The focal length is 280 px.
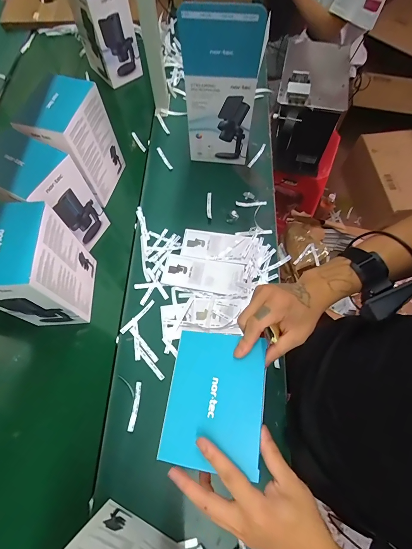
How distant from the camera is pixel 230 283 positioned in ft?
2.121

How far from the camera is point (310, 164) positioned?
1090 mm

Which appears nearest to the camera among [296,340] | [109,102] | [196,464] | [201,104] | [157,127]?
[196,464]

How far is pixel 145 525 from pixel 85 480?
18.9cm

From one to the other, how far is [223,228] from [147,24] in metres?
0.509

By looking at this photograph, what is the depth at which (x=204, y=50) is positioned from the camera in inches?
20.62

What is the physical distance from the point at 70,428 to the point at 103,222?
475 mm

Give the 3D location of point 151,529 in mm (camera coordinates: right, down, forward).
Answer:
(-89, 417, 465)

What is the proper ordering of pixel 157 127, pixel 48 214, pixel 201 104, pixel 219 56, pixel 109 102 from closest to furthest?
pixel 48 214 < pixel 219 56 < pixel 201 104 < pixel 157 127 < pixel 109 102

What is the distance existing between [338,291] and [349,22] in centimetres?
113.6

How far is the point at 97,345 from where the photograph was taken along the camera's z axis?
64.5cm

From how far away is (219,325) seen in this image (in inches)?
23.85

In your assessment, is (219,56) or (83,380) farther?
(83,380)

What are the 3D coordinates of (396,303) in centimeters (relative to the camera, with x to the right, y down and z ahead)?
(23.4, 3.5, 35.0)

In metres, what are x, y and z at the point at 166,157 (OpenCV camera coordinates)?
(-0.111, -0.328, 0.798)

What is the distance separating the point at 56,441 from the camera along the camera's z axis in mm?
608

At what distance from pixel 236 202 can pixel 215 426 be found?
1.820 feet

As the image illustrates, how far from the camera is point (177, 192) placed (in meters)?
0.759

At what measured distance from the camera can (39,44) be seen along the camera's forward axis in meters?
1.029

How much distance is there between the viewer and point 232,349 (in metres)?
0.344

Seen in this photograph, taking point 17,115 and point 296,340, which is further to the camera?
point 17,115

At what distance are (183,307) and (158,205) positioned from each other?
28.5 cm
